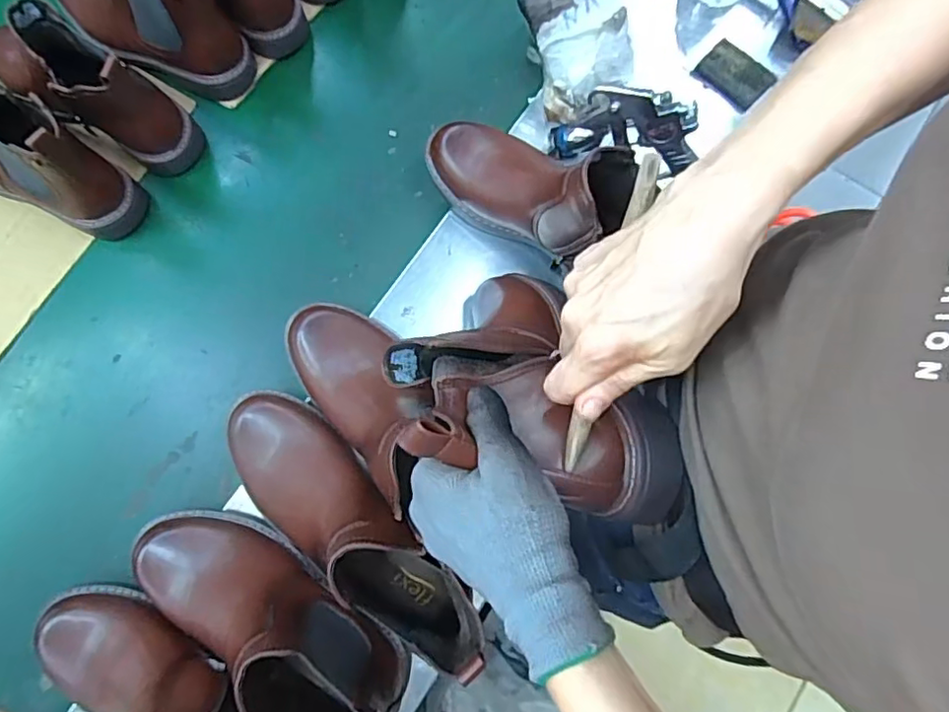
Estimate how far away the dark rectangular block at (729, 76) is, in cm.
61.5
